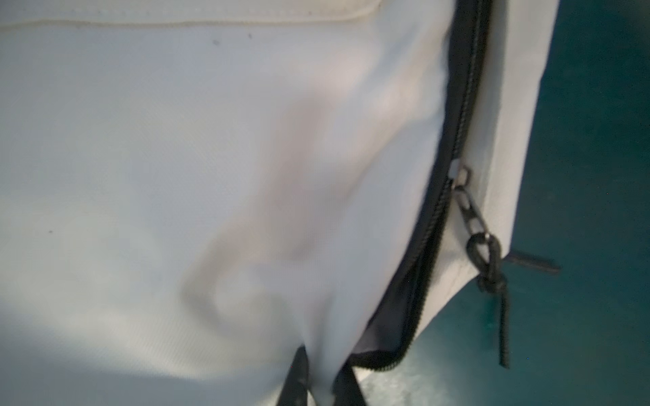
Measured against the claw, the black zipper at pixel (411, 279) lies right.
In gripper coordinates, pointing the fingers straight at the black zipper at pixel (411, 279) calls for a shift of 38 millimetres to the right and 21 millimetres up.
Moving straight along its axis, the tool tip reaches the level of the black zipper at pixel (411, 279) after 12 millimetres.
